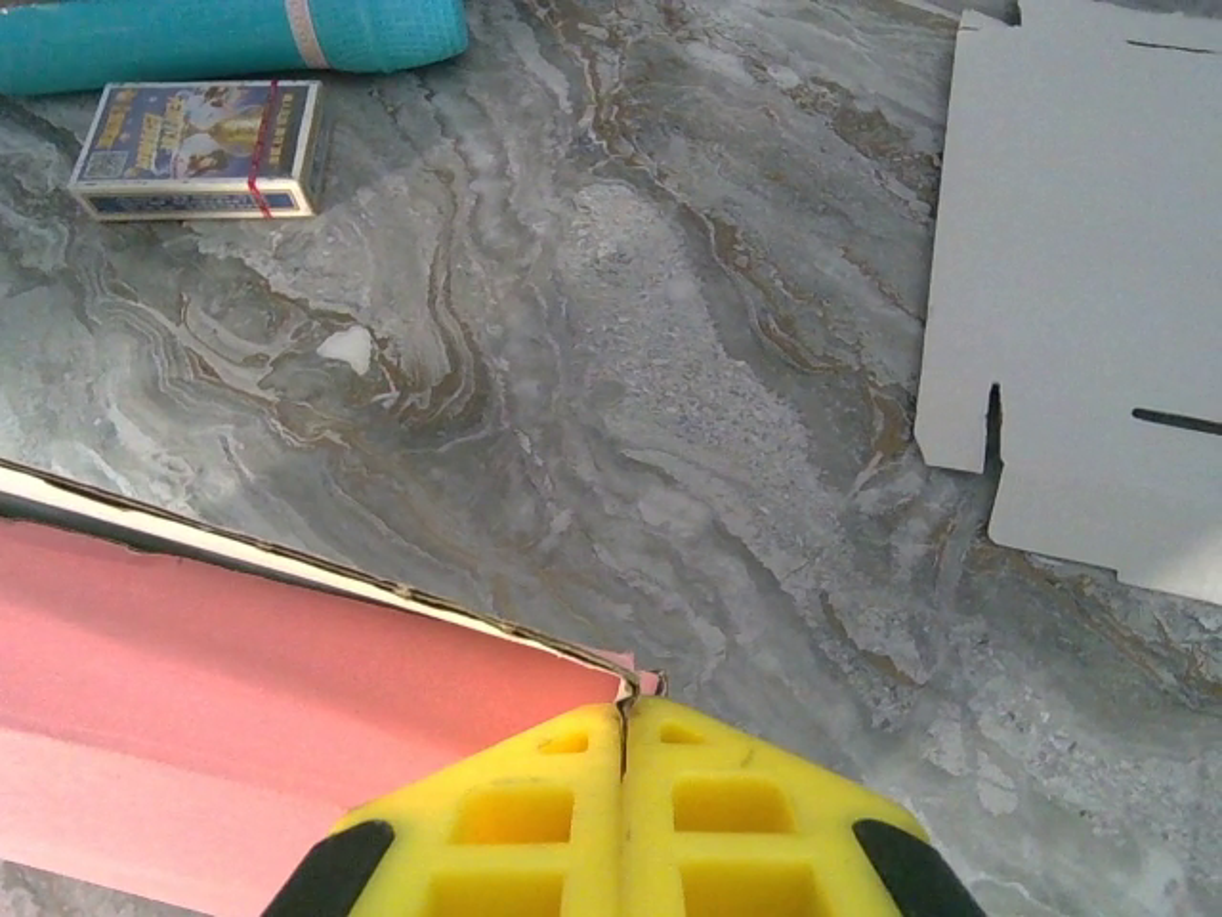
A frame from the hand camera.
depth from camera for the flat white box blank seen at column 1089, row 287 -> approx. 28.3cm
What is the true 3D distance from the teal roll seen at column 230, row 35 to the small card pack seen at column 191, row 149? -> approx. 5.7cm
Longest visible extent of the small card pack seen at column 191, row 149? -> approx. 9.1cm
